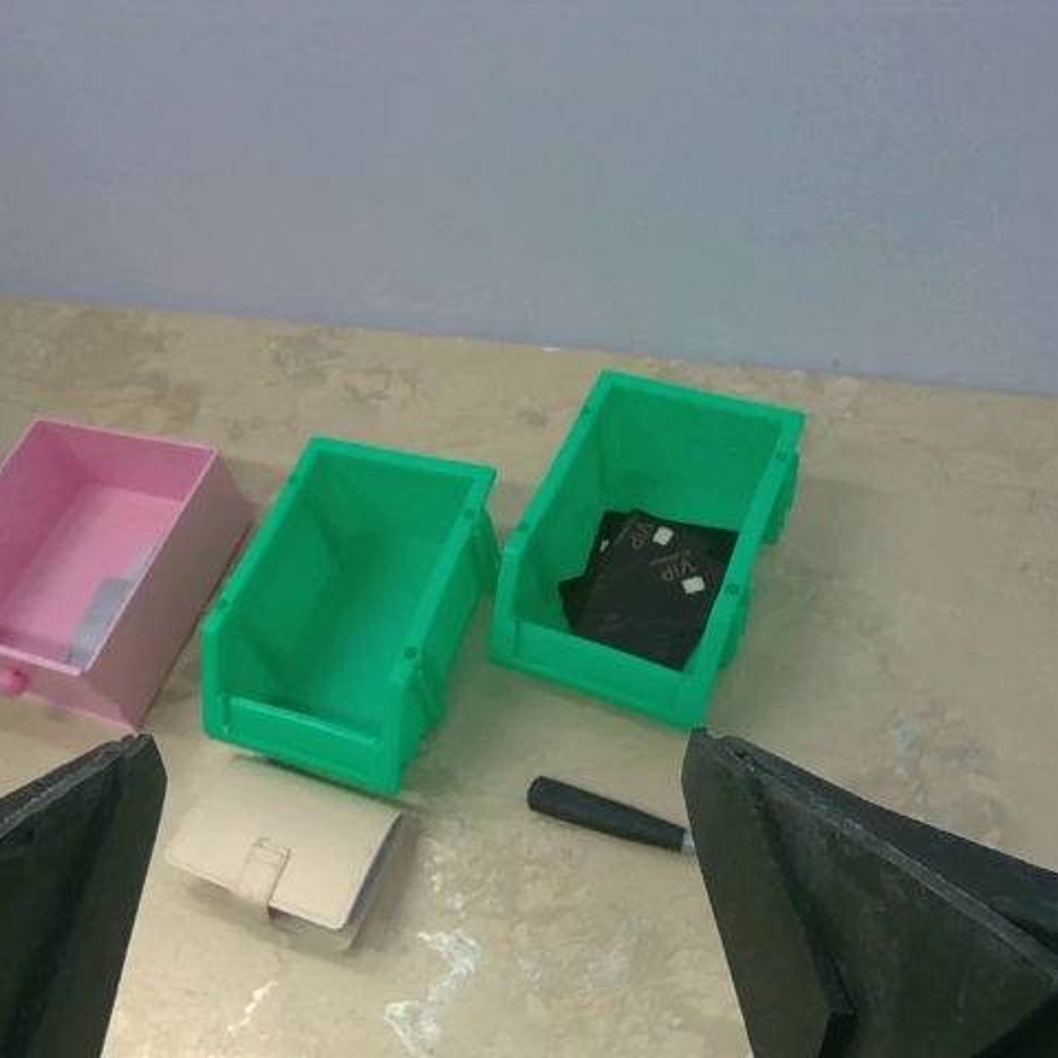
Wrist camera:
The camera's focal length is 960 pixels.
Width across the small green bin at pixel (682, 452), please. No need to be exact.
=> 12 cm
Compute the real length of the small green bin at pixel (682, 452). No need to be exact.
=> 18 cm
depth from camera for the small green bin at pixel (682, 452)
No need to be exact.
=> 58 cm
